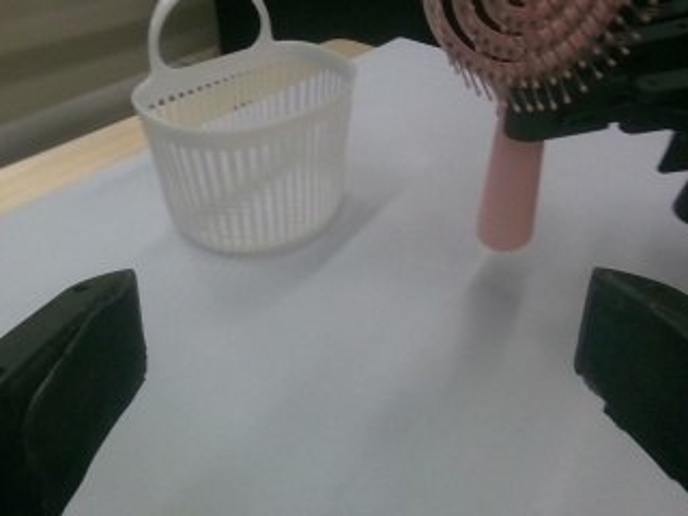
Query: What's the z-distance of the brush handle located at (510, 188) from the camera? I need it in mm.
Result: 226 mm
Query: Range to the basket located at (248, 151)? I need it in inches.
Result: 9.2 in
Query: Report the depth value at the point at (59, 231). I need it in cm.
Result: 30.0 cm
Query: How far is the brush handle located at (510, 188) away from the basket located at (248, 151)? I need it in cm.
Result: 13.0 cm
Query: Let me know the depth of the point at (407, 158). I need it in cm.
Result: 39.5 cm
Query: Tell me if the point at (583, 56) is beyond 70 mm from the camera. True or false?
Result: true
